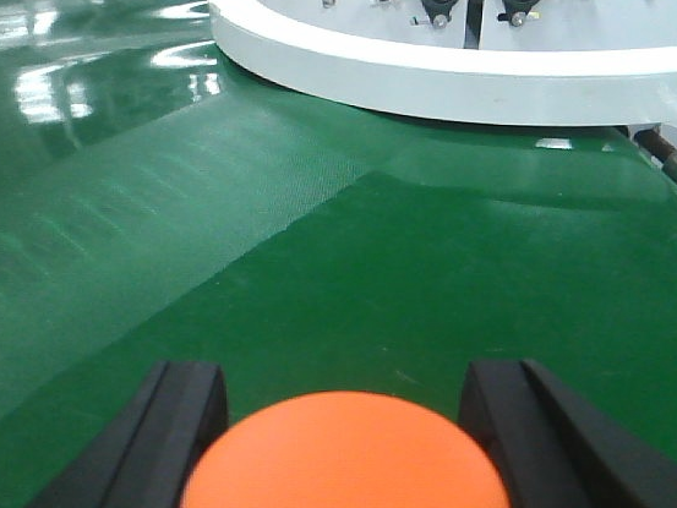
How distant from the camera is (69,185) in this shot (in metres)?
0.335

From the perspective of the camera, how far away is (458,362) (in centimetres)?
22.3

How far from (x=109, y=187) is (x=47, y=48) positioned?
27.2 centimetres

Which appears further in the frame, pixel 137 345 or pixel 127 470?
pixel 137 345

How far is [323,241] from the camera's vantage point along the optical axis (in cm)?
28.7

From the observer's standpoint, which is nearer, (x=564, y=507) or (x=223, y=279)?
(x=564, y=507)

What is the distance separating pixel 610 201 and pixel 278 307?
18.4 centimetres

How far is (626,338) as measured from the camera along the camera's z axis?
0.233 meters

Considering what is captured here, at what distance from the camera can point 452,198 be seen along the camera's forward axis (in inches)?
12.44

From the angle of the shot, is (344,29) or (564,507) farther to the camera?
(344,29)

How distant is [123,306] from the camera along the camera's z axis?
252mm

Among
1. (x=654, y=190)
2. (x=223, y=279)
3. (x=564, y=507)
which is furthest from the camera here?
(x=654, y=190)

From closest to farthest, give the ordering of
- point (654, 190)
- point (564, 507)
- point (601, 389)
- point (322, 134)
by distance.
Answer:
point (564, 507), point (601, 389), point (654, 190), point (322, 134)

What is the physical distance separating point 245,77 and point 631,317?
32.9 centimetres

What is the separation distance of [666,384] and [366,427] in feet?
0.545

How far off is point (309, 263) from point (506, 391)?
17.6cm

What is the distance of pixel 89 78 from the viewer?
0.463m

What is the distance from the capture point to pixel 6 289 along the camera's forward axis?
263 mm

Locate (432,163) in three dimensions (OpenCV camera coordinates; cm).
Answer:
(5.4, -5.2, 34.7)

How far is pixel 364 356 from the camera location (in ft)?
0.742

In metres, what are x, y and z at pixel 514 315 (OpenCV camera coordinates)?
(0.071, 0.025, 0.244)

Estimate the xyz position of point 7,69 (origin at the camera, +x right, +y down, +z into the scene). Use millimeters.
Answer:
(-263, -147, 485)

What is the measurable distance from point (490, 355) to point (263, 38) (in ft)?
0.951
